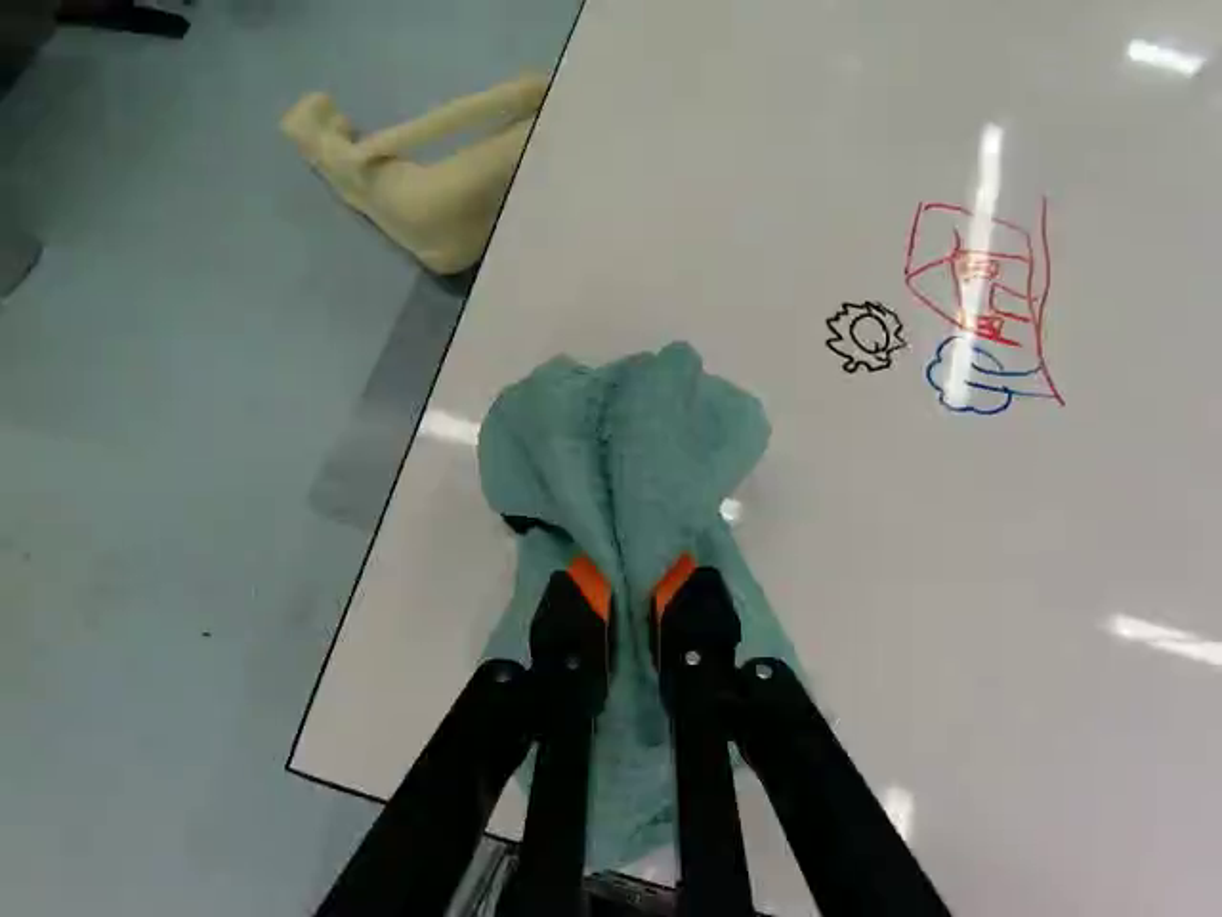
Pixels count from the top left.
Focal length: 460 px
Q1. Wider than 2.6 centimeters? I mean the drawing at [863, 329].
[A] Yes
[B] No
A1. [A]

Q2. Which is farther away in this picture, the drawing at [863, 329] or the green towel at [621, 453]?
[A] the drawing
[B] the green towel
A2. [A]

